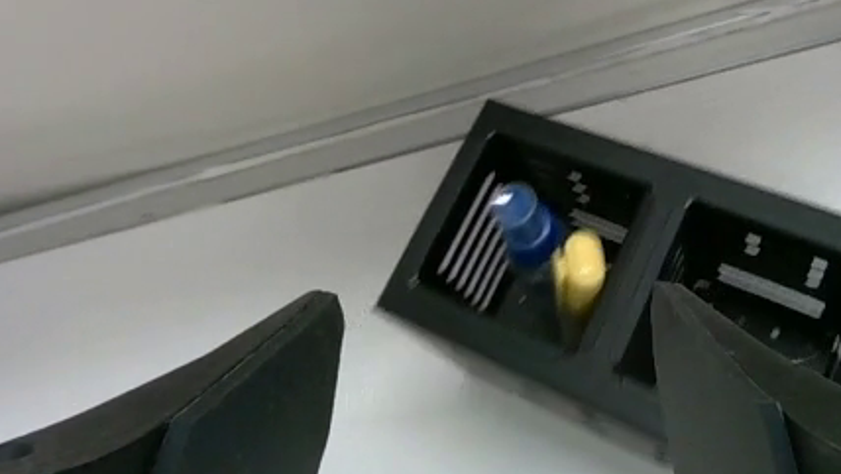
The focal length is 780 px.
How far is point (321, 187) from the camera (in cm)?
50.5
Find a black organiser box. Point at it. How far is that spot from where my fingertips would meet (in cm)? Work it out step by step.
Where the fingertips would meet: pixel (495, 307), depth ≈ 14.9 cm
Black organiser box: pixel (814, 280), depth ≈ 31.8 cm
Forward = object depth - fingertip depth = 31.8 - 14.9 = 16.9 cm
Right of the fingertips ≈ 12.5 cm
Down from the fingertips ≈ 1.1 cm
Distance = √(forward² + right² + down²) = √(16.9² + 12.5² + 1.1²) = 21.0 cm
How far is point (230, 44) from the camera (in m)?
0.45
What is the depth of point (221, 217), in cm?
51.4
